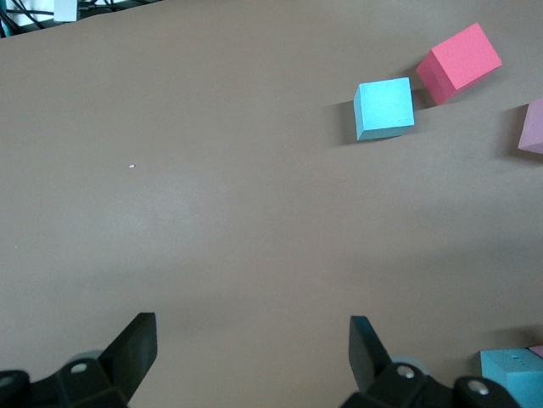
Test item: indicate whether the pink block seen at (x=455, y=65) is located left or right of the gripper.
right
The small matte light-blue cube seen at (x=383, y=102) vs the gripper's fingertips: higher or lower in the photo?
higher
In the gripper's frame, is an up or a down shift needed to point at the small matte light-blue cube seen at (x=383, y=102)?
up
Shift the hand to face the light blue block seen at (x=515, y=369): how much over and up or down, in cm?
right: 30.1 and down: 15.2
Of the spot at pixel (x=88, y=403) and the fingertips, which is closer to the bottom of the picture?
the spot at pixel (x=88, y=403)
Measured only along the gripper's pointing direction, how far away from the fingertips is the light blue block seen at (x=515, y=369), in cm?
21.7
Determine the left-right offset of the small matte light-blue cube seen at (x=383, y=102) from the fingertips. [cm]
right: 14.5
